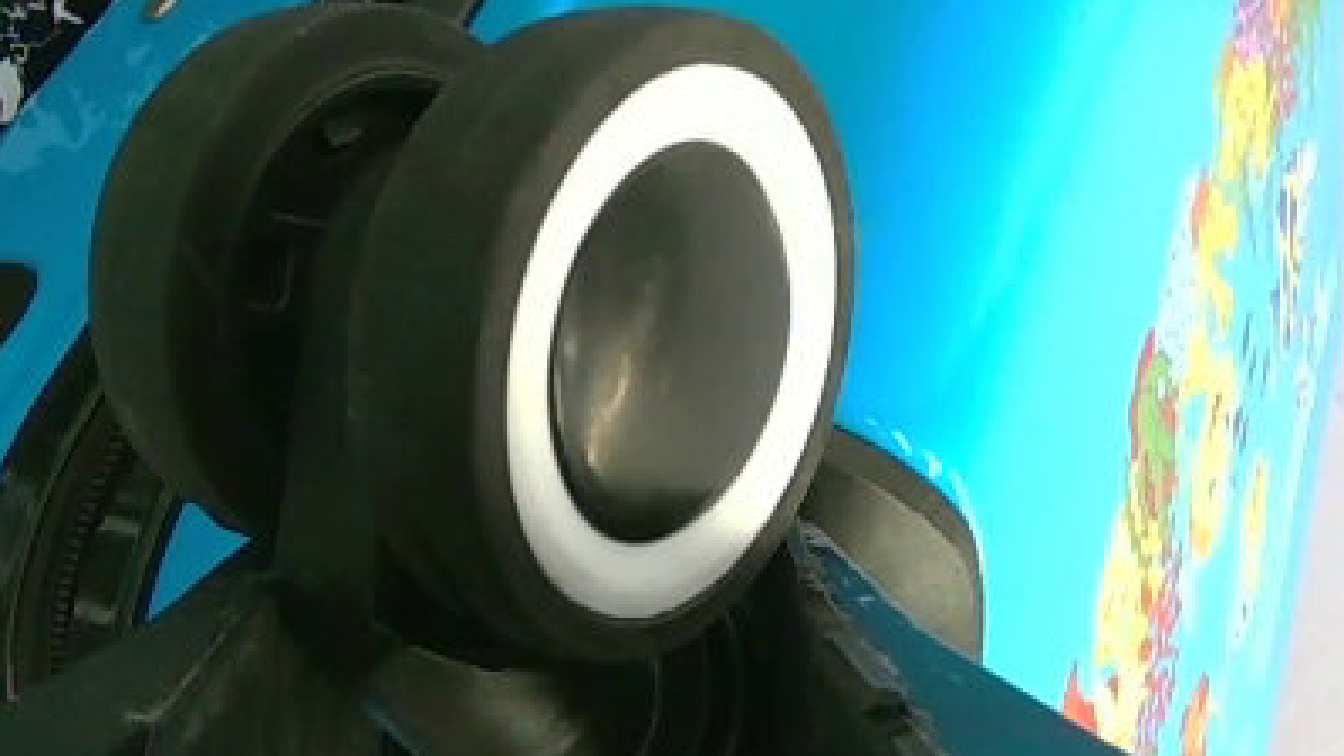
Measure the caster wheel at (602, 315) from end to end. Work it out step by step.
True size: about 5.1 cm
Endpoints: (564, 657), (636, 10)
Size in the image = sqrt((636 - 564)^2 + (657 - 10)^2) = 651 px
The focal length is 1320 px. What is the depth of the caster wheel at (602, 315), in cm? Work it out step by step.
Depth = focal length * true size / size in the image = 1320 * 5.1 / 651 = 10.3 cm
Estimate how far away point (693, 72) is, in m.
0.103
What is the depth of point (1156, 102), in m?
0.225
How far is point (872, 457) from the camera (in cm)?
15.9
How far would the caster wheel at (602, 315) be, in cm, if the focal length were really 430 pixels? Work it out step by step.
Depth = focal length * true size / size in the image = 430 * 5.1 / 651 = 3.4 cm
